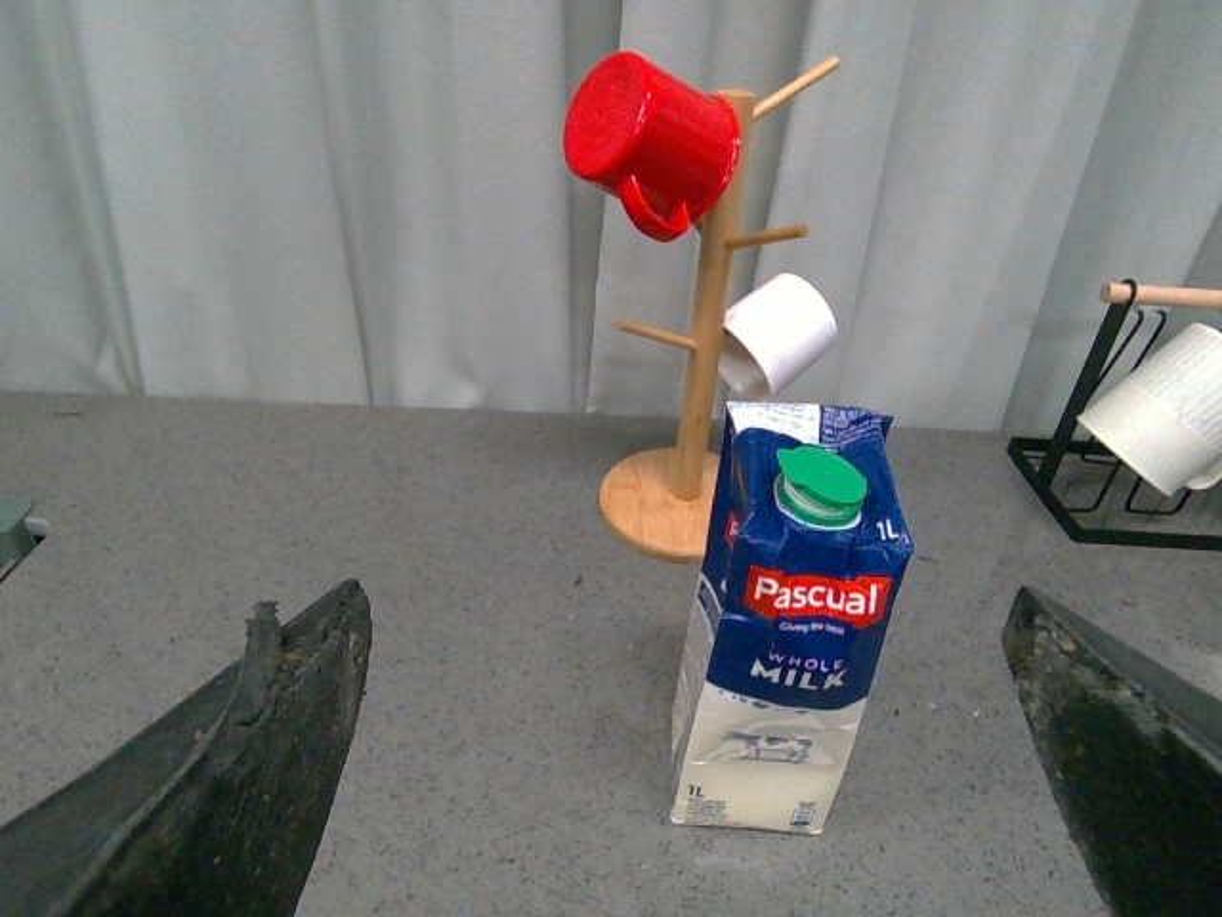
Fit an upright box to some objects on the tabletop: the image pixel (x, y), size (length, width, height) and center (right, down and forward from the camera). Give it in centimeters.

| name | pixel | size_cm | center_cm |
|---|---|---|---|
| blue milk carton | [810, 545] | [7.8, 7.3, 19.9] | [6.9, 8.6, 33.6] |

